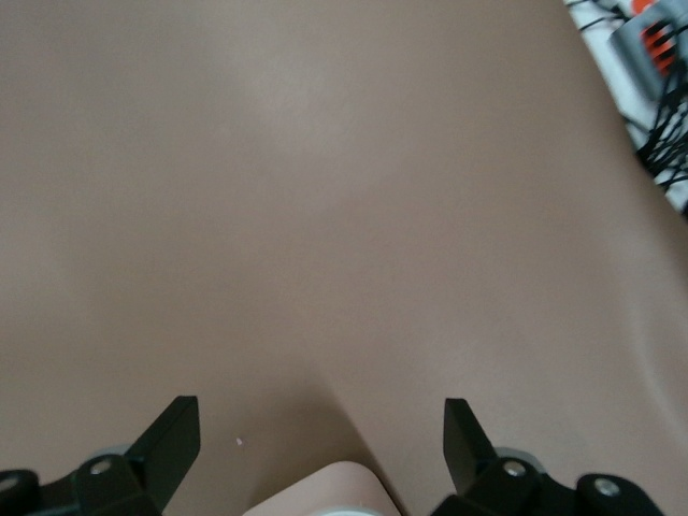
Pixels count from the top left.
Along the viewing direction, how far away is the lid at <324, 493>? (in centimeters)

40.2 centimeters

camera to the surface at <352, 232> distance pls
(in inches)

19.5 inches

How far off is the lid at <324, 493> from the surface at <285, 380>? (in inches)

5.5 inches

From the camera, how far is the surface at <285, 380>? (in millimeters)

502 millimeters

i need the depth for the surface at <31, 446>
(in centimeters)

50.6 centimeters

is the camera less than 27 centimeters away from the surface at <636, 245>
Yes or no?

no

